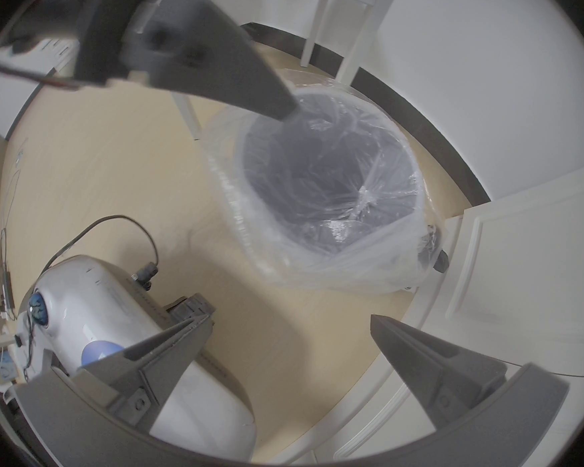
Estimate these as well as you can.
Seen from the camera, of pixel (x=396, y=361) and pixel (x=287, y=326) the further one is pixel (x=287, y=326).
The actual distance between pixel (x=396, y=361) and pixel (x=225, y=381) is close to 0.194 meters.
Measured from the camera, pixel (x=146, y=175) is 0.365 meters away.
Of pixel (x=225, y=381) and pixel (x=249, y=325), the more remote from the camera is pixel (x=249, y=325).
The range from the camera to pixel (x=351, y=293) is 0.394 meters.
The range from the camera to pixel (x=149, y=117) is 0.395 meters.
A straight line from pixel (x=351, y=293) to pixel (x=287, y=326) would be 0.170 meters long.
